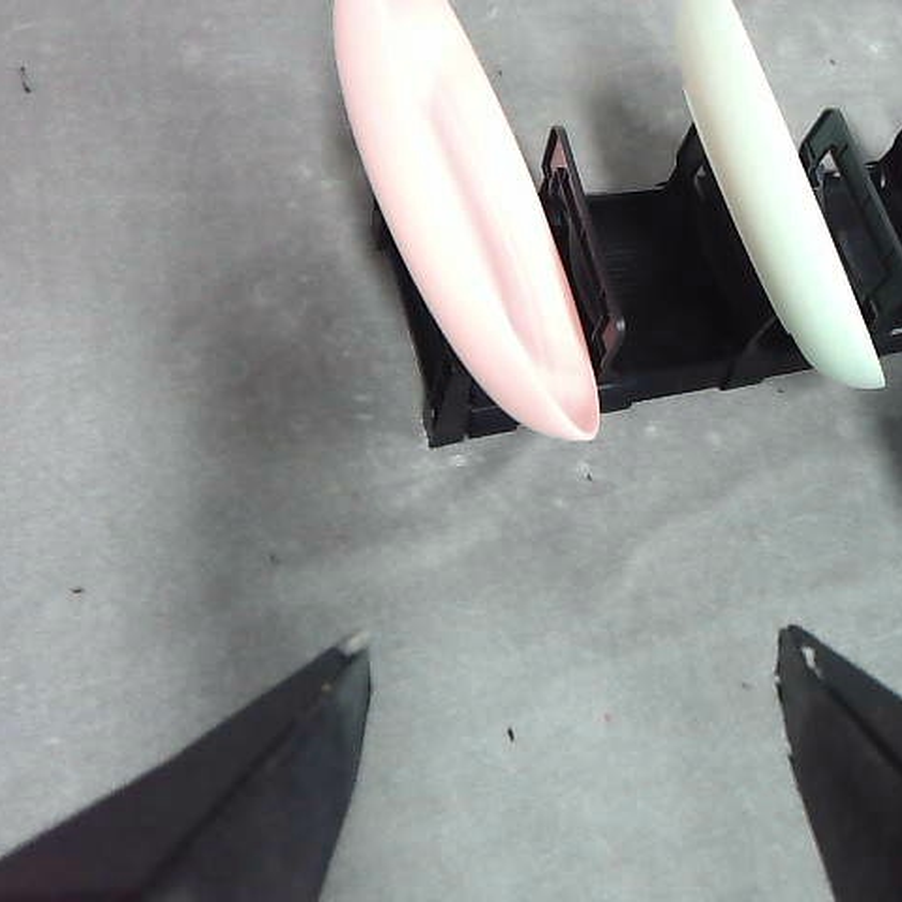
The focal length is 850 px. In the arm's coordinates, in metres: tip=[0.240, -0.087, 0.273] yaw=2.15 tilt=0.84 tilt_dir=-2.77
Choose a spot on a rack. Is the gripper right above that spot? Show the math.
Rack: at (656, 247)
Spot straight below the gripper: (436, 795)
Gap right in the picture ~ 0.095 m
Gap up in the picture ~ 0.271 m
Picture right, in the arm's axes = (cos(yaw), sin(yaw)) = (cos(2.15), sin(2.15)) = (-0.547, 0.837)
Picture up, in the arm's axes = (-sin(yaw), cos(yaw)) = (-0.837, -0.547)
Move = gap right * picture right + gap up * picture up = 0.095 * (-0.547, 0.837) + 0.271 * (-0.837, -0.547) = (-0.279, -0.069) m
New position = tip + move = (0.240, -0.087) + (-0.279, -0.069) = (-0.039, -0.156) m
Length of the move = sqrt((-0.279)**2 + (-0.069)**2) = 0.287 m
Lined up (within 0.02 m)? 0.287 >= 0.02, so no
